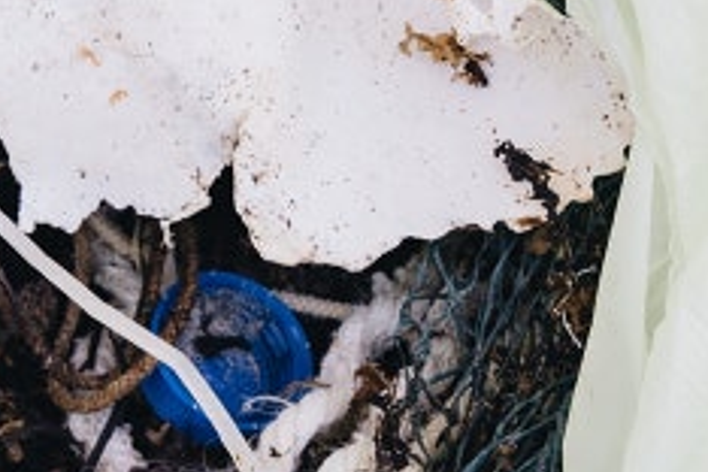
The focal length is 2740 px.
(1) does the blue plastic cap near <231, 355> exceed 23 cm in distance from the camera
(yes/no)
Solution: Yes.
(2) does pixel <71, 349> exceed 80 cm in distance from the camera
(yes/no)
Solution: No.
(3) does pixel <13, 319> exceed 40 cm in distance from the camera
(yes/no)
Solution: Yes.
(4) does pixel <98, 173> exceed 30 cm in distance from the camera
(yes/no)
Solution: Yes.
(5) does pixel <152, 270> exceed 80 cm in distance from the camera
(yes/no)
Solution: No.
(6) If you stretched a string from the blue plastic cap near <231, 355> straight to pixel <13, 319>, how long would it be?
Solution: 4.7 cm.
